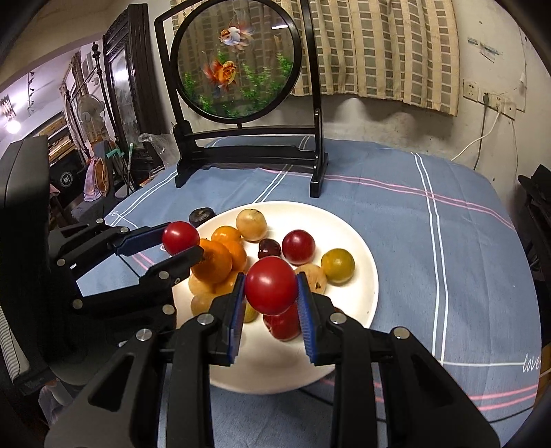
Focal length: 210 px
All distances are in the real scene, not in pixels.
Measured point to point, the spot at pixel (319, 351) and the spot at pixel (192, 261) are 0.12 m apart.
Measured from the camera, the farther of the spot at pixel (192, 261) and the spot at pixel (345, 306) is the spot at pixel (345, 306).
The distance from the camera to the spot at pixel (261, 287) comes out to 0.10 m.
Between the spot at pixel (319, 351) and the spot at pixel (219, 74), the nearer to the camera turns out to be the spot at pixel (319, 351).
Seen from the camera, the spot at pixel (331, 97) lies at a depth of 0.83 m.
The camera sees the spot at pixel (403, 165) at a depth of 0.39 m.
